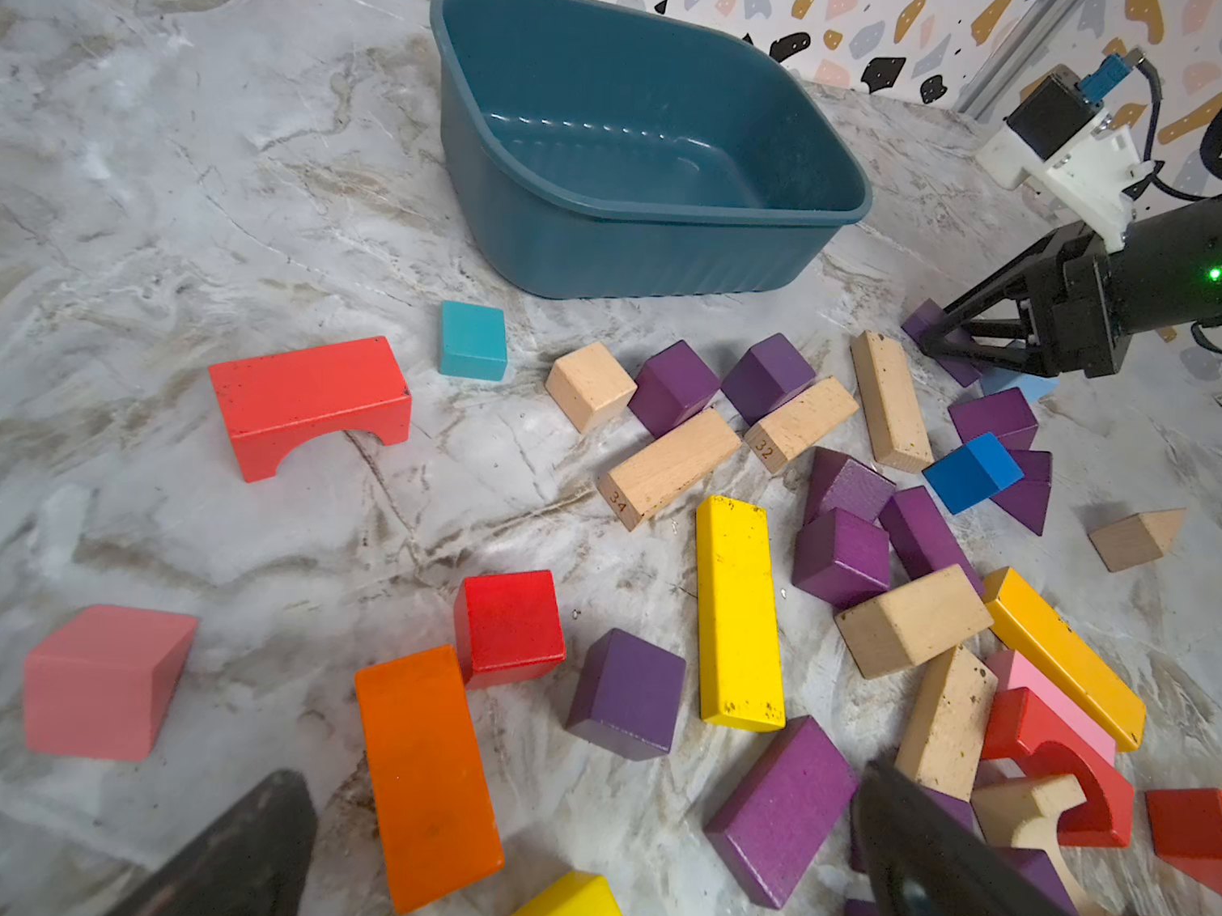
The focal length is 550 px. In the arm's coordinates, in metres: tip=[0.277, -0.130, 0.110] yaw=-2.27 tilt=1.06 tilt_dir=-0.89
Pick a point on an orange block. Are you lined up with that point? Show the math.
Orange block: at (426, 779)
Going straight down, the gripper lands at: (489, 811)
Error right in the picture ≈ -0.023 m
Error up in the picture ≈ 0.006 m
Picture right, in the arm's axes = (cos(yaw), sin(yaw)) = (cos(-2.27), sin(-2.27)) = (-0.644, -0.765)
Picture up, in the arm's axes = (-sin(yaw), cos(yaw)) = (0.765, -0.644)
Move = error right × picture right + error up × picture up = -0.023 × (-0.644, -0.765) + 0.006 × (0.765, -0.644) = (0.019, 0.014) m
Target = tip + move = (0.277, -0.130) + (0.019, 0.014) = (0.296, -0.116) m
Length of the move = √(0.019² + 0.014²) = 0.024 m
Lined up (within 0.02 m)? 0.024 ≥ 0.02, so no
